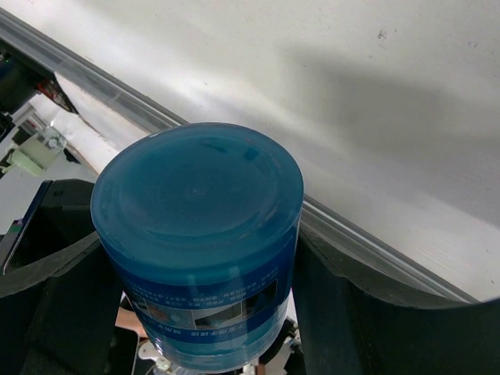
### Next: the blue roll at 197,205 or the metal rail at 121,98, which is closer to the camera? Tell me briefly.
The blue roll, by the look of it.

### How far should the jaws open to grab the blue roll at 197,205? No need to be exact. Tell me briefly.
Just about 6 cm.

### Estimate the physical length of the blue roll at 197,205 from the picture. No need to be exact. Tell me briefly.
Roughly 9 cm.

